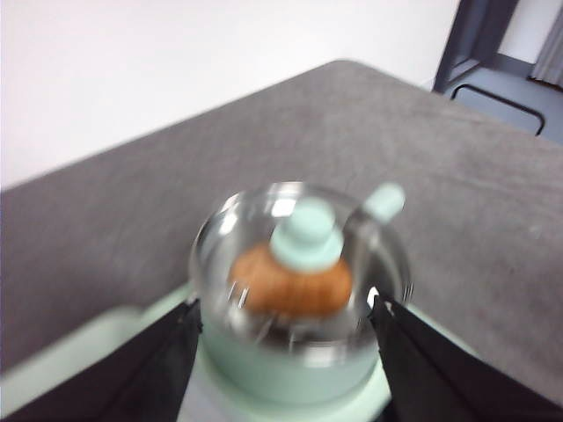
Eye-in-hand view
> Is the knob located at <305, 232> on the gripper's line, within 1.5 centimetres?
No
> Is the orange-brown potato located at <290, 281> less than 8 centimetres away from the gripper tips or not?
No
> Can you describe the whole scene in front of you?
A shiny metal pot with a pale green outside sits on a dark grey surface, with other pale green shapes around its base. Inside it are an orange-brown object and a rounded mint-green piece. A white area is visible behind the surface, and two dark gripper fingers reach in from the bottom of the view.
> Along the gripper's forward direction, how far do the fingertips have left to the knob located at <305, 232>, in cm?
13.0 centimetres
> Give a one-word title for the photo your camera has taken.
Cookware
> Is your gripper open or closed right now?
My gripper is open, with its two fingers spread apart.
